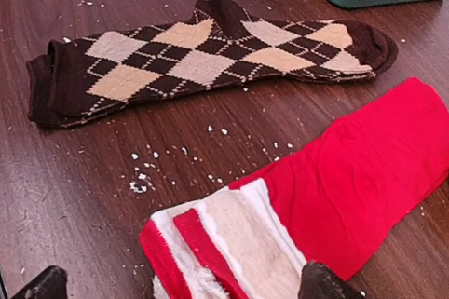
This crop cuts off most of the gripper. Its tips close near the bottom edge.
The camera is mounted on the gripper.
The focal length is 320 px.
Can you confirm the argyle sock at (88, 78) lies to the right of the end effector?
nope
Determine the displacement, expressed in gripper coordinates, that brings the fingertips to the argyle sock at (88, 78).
left 6.9 cm, up 2.4 cm, forward 15.2 cm
